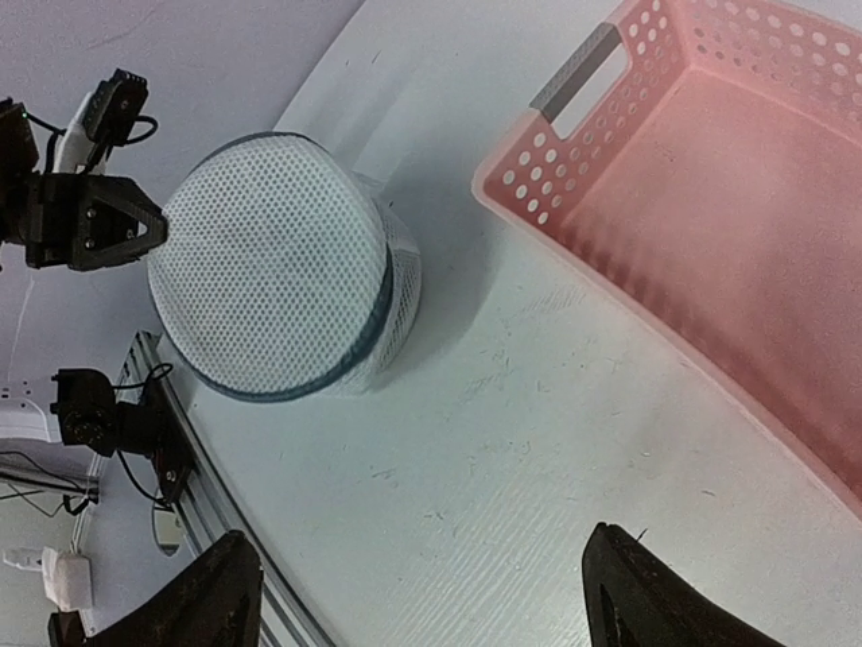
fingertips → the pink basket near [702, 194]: 26.6 cm
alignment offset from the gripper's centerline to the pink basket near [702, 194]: right by 17.5 cm, up by 5.3 cm
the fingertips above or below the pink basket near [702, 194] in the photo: below
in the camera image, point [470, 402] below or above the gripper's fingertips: above
